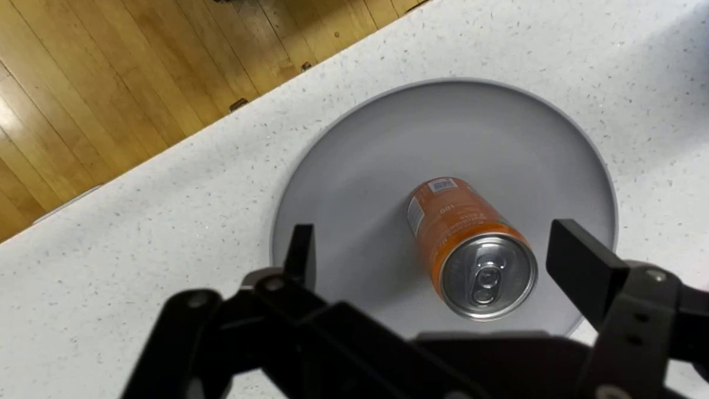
What depth does the camera see the plate seen at 442,123 at?
=> 30.8 cm
Of pixel 397,259 and the can seen at 465,230, which is a longer way from the camera?
=> pixel 397,259
Report the point-to-point distance between the plate seen at 442,123 and the can seen at 465,230.
=> 10.7 cm
Is pixel 467,49 less than 10 cm away from where the picture was taken? (Y/N)
=> N
For pixel 247,391 and pixel 56,230, which is farther from the camera?
=> pixel 247,391
What depth would a depth sensor at the camera report for pixel 105,159?
=> 115.9 cm
